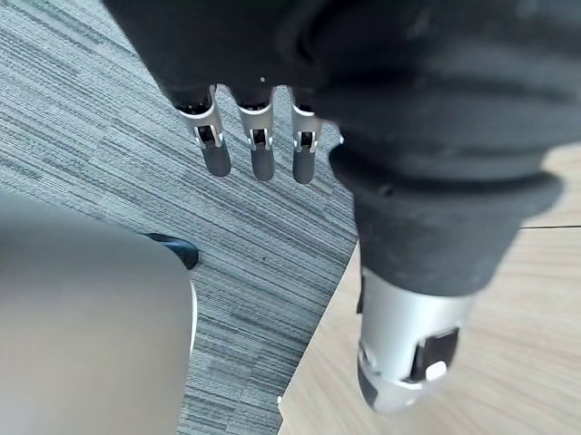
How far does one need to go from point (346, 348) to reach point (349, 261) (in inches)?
8.22

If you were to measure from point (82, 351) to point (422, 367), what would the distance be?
0.309 feet

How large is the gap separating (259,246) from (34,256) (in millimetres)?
551

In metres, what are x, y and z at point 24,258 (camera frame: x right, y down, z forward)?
(-0.078, 0.010, 0.077)

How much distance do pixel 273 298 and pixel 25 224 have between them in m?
0.577

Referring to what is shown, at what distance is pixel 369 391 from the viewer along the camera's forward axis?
7.8 cm

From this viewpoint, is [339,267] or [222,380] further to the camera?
[339,267]

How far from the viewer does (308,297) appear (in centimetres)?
66.7

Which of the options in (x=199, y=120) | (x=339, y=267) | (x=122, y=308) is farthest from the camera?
(x=339, y=267)

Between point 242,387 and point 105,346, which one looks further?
point 242,387

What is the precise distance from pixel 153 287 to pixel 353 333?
1.790 ft

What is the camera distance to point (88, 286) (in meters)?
0.088

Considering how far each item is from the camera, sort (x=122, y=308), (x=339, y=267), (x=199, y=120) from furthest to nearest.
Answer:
(x=339, y=267)
(x=199, y=120)
(x=122, y=308)

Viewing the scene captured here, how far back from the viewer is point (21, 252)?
7.8 cm

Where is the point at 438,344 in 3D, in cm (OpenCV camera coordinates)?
(3.2, 2.8, 6.4)

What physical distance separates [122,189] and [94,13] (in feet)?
1.142

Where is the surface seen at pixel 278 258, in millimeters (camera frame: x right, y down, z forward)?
(-49, 79, 644)

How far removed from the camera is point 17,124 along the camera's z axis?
48.4cm

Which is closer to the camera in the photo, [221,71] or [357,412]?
[221,71]

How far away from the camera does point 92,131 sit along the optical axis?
1.721 ft

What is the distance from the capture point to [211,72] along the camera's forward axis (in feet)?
0.229

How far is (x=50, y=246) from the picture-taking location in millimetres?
86

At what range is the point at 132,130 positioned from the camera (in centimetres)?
54.8
